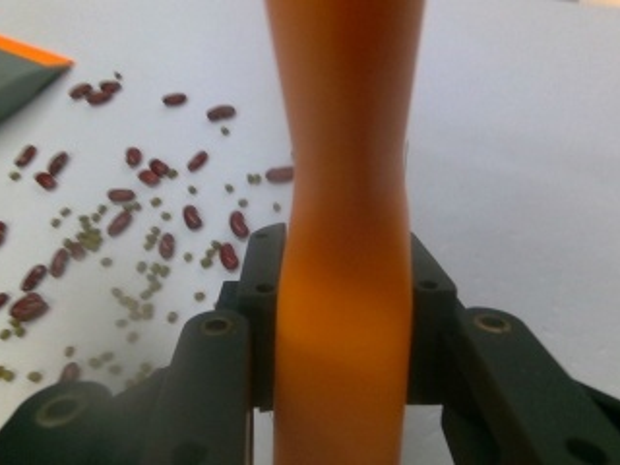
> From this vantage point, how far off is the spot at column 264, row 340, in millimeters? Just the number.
79
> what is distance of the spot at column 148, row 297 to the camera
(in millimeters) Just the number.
207
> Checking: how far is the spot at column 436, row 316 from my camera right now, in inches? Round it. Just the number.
3
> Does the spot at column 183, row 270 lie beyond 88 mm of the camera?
Yep.
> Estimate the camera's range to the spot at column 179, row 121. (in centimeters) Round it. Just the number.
26
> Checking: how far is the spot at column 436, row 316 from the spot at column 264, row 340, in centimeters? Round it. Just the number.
3
